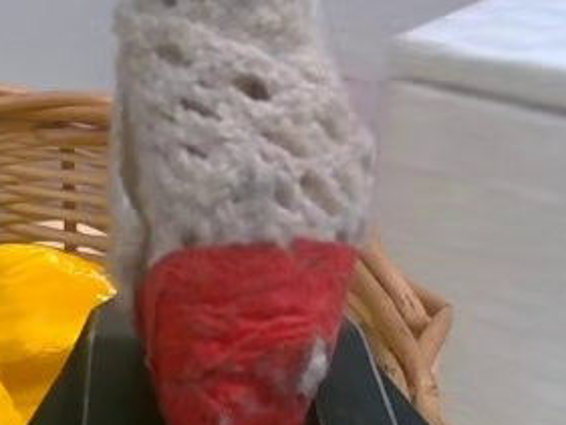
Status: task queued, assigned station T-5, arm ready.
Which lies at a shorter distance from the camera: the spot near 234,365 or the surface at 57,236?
spot near 234,365
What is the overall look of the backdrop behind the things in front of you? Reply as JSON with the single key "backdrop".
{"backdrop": "plain pale grey"}
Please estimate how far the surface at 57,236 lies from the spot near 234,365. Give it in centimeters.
21.3
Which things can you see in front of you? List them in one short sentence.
I can see a whitish and red piece of fabric, a wicker basket, a shiny yellow item, and a white boxy object.
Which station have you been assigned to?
Station T-5
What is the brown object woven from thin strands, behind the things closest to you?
It is a wicker basket.
